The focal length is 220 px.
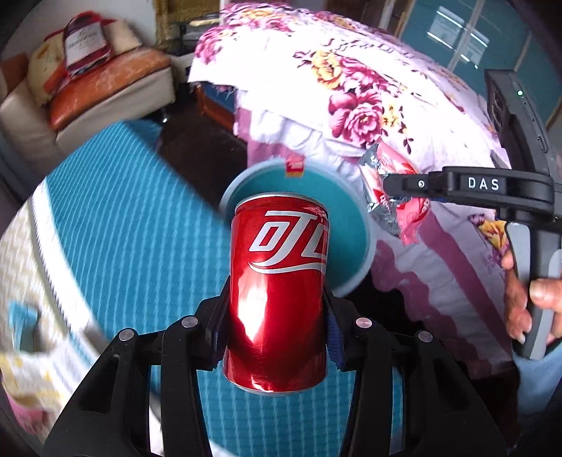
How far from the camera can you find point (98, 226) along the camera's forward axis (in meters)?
0.203

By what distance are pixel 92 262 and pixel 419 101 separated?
600 mm

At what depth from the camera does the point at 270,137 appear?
0.511 metres

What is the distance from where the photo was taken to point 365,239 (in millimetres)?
321

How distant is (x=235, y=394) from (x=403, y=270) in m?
0.487

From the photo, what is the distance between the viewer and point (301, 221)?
0.331 ft

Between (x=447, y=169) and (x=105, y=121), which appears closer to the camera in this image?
(x=447, y=169)

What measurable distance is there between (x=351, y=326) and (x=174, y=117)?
138.6 centimetres

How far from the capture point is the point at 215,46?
44.2cm

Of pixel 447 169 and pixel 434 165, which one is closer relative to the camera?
pixel 447 169

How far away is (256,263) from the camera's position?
0.098 meters

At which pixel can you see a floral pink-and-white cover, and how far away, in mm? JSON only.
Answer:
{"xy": [369, 98], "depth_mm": 316}

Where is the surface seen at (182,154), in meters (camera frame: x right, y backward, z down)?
(-0.458, -0.965, -0.372)

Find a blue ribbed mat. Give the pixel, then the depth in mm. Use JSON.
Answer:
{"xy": [123, 218], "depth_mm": 214}

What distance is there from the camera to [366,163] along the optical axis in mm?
175

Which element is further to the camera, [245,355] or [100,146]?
[100,146]

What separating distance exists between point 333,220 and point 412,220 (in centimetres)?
26.4

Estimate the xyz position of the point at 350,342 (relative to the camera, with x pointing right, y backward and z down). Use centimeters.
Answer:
(2.9, -7.0, 4.3)

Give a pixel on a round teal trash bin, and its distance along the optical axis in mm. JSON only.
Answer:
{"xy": [348, 218], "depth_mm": 373}

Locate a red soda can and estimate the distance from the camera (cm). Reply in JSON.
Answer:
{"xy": [278, 281], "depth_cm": 9.3}

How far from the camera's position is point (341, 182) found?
352 mm

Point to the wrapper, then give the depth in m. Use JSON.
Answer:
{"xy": [375, 174], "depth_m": 0.169}
